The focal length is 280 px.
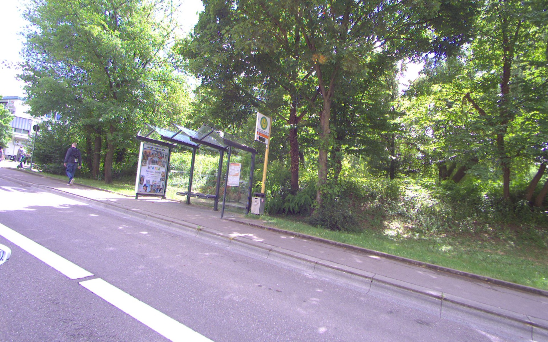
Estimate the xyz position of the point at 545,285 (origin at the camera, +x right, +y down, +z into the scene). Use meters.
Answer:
(5.12, 1.94, 5.33)

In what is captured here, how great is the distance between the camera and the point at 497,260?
24.7 ft

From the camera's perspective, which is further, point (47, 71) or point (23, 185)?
point (47, 71)

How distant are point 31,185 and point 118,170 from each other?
34.4ft

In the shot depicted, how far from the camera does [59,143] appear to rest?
1876 cm

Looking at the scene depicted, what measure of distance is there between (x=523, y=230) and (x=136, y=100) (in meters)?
18.0

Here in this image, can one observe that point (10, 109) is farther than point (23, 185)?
Yes

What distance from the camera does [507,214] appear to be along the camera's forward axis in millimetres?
10540

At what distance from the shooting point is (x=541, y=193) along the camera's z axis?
34.8ft

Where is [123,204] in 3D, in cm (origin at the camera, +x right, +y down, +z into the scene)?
(-487, 80, 904)

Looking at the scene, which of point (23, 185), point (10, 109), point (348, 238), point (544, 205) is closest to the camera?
point (348, 238)

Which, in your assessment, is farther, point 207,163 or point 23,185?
point 207,163

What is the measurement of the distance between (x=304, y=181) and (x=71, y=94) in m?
12.4

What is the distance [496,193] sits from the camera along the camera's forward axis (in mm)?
12070

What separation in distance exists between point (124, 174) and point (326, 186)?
1768cm

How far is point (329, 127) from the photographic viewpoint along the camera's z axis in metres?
9.73

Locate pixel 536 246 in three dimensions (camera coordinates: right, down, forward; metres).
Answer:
(8.14, 2.03, 8.77)

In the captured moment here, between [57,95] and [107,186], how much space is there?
4594 mm

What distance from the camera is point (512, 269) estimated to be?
21.2ft

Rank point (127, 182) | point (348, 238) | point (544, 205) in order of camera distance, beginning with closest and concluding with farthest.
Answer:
point (348, 238)
point (544, 205)
point (127, 182)

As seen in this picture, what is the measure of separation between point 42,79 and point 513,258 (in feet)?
67.7

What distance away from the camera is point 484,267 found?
6.21m

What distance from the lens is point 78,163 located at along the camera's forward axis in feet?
41.9
